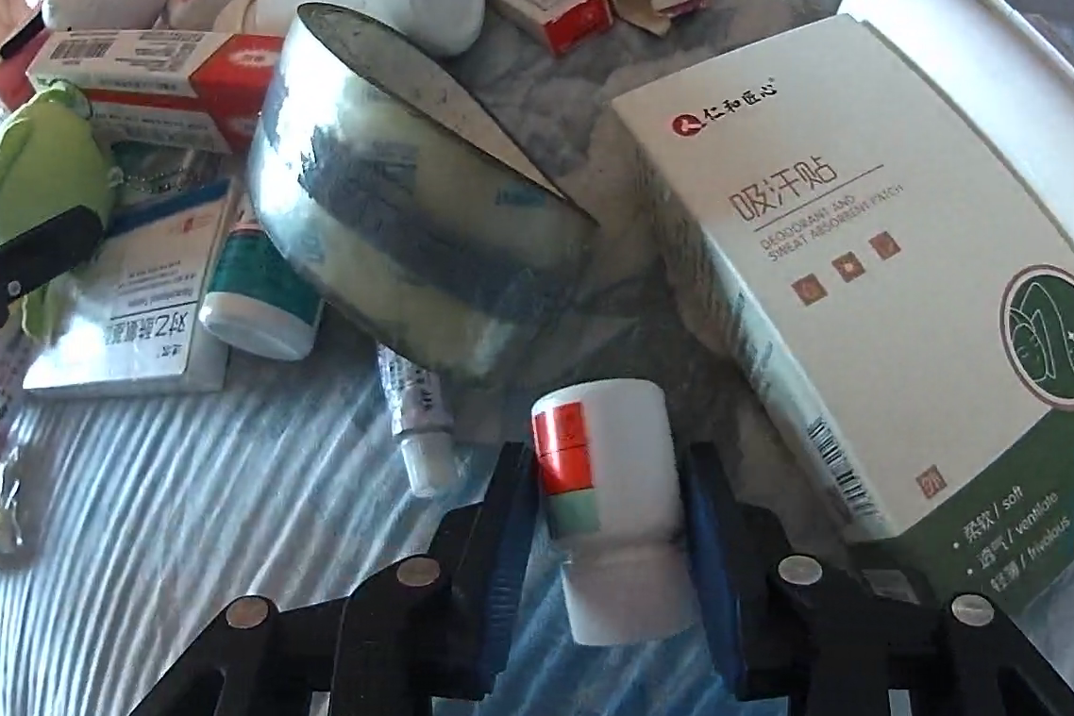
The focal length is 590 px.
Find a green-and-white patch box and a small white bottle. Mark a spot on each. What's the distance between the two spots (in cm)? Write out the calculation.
Green-and-white patch box: pixel (914, 305), depth ≈ 10.0 cm
Small white bottle: pixel (610, 515), depth ≈ 10.2 cm
Offset in the image plane ≈ 6.9 cm
Depth offset = 10.2 − 10.0 = 0.2 cm
Total distance = √(offset in the image plane² + depth offset²) = √(6.9² + 0.2²) = 6.9 cm
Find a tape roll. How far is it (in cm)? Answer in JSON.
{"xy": [423, 211], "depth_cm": 10.5}
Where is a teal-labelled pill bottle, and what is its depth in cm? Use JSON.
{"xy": [260, 297], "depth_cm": 12.7}
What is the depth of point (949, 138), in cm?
11.4
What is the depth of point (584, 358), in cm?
14.1
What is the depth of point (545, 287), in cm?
12.1
